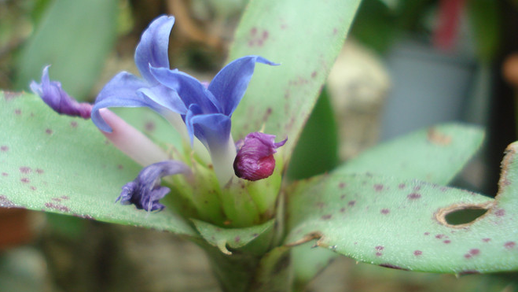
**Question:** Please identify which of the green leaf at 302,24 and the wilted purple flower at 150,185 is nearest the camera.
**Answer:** The wilted purple flower.

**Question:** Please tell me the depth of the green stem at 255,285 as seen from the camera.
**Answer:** 15.9 centimeters.

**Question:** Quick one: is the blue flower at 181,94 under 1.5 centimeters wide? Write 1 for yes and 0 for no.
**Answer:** 0

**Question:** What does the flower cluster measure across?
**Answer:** 5.7 centimeters.

